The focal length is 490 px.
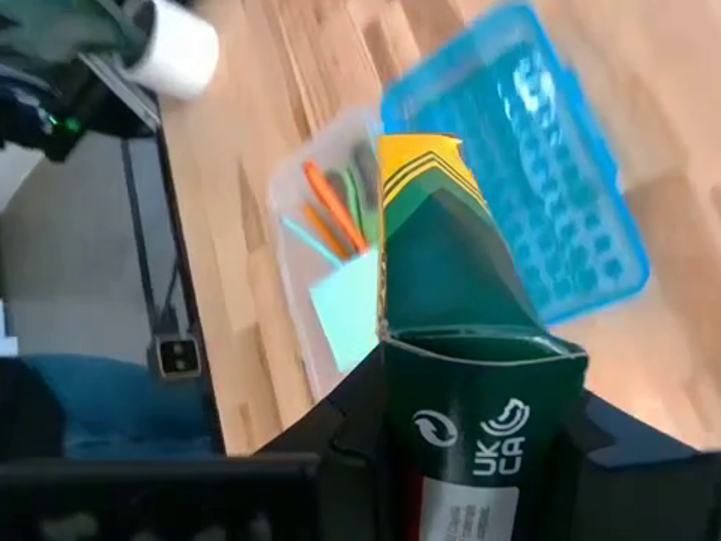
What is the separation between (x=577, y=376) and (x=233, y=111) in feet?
1.867

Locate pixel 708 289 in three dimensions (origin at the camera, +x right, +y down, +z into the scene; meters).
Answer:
(0.204, 0.011, 0.267)

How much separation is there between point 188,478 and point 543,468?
5.1cm

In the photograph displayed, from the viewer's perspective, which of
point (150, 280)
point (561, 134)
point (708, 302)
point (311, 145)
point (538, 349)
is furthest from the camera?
point (150, 280)

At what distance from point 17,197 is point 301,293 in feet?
12.764

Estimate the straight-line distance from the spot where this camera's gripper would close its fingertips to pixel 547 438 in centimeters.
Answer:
4.3

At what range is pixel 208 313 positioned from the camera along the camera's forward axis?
1.871ft

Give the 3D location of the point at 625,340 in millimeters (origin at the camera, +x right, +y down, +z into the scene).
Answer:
(168, 44, 293)

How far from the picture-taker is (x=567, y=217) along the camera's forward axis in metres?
0.321

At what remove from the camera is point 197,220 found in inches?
23.53

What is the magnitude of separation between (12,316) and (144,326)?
64.79 inches

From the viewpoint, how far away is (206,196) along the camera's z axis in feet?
1.938

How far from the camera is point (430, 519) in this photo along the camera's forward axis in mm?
71

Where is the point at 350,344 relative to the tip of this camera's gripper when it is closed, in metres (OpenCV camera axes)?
(-0.027, 0.042, 0.293)

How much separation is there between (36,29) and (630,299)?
0.577 meters

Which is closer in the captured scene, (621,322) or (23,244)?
(621,322)

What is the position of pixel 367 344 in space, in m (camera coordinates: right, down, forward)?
(0.006, 0.060, 0.390)

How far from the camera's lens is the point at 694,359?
0.882 ft

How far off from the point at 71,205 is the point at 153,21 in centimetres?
286.2

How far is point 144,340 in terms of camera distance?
2375 millimetres

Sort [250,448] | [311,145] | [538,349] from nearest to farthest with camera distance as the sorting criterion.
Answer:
[538,349] → [311,145] → [250,448]

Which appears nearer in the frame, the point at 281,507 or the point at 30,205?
the point at 281,507

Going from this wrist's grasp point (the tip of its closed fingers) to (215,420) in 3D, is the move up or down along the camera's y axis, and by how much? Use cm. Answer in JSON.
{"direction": "down", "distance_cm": 14.5}

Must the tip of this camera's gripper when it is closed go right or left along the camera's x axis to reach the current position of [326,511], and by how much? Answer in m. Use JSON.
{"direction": "left", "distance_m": 0.022}

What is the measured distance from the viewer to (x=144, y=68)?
22.05 inches

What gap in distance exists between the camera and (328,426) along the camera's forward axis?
0.065m

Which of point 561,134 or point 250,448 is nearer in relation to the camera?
point 561,134
